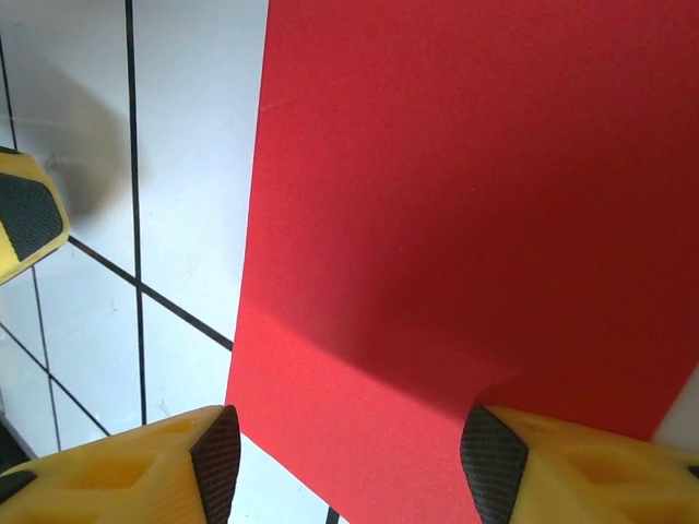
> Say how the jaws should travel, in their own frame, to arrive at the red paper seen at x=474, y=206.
right: 0.8 inches, up: 1.8 inches, forward: 0.4 inches
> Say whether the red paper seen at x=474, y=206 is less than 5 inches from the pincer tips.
yes
